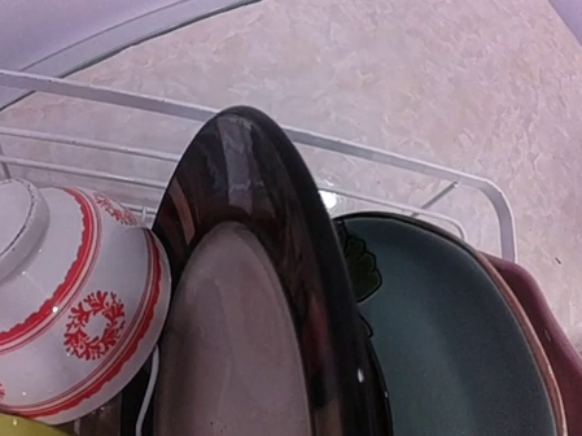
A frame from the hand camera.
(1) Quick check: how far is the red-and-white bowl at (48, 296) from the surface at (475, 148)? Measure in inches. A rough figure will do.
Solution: Estimated: 15 inches.
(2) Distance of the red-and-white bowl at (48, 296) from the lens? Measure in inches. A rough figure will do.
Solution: I'd say 6 inches.
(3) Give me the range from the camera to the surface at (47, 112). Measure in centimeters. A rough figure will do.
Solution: 28 centimeters.
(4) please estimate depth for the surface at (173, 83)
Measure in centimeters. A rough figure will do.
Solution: Around 31 centimeters.
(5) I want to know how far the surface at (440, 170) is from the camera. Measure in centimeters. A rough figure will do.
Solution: About 22 centimeters from the camera.
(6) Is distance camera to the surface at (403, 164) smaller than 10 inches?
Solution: Yes.
